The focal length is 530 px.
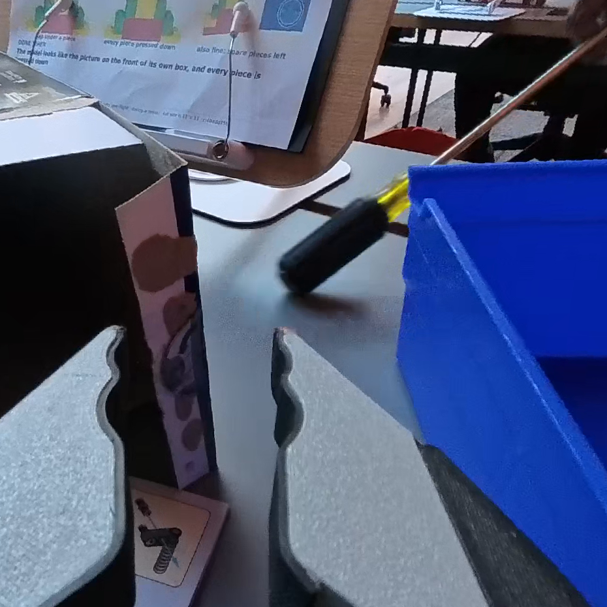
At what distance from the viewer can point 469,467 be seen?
0.199 meters

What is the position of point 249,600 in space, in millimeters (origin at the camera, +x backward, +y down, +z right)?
(-180, 111, -20)

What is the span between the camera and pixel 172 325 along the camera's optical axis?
0.176 meters

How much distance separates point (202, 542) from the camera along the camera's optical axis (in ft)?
0.644

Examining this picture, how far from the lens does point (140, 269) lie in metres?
0.158

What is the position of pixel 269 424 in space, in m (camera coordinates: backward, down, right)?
(-0.257, 0.062, -0.019)

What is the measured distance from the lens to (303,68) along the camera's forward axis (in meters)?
0.364

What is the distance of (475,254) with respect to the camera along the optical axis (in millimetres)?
284

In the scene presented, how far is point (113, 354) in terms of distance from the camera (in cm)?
11.4

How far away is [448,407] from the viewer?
0.218 m

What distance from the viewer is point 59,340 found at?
0.565 ft
